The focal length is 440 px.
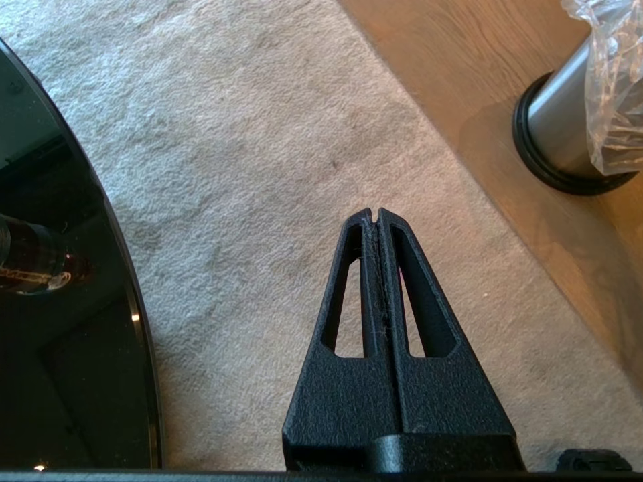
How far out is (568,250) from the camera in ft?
2.332

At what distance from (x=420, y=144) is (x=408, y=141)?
20mm

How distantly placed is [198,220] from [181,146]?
13.9 centimetres

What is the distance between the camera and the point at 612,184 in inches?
28.20

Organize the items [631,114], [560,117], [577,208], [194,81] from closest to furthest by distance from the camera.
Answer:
1. [631,114]
2. [560,117]
3. [577,208]
4. [194,81]

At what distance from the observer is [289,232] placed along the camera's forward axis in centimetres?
73.2

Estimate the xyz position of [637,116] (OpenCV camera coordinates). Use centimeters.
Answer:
(34.6, -13.6, 46.5)

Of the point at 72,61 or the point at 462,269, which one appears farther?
the point at 72,61

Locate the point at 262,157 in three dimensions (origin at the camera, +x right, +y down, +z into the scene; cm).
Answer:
(-10.2, -14.2, 76.3)

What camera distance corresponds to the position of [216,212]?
745 millimetres

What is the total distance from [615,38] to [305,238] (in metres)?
0.484

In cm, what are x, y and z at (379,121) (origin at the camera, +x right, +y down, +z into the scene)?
(10.2, -20.9, 77.2)

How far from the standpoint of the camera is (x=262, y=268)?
72.0 centimetres

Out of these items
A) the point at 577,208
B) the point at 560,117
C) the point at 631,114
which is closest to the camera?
the point at 631,114

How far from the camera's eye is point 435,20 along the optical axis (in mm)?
822

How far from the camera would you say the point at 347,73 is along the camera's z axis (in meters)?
0.794

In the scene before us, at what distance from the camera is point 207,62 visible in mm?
810

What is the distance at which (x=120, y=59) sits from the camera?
819 millimetres

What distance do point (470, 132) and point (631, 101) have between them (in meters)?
0.316

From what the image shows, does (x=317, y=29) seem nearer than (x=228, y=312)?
No

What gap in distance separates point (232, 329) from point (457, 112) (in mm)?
538

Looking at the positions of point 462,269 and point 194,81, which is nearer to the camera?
point 462,269

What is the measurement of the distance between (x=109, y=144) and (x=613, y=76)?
0.756 meters
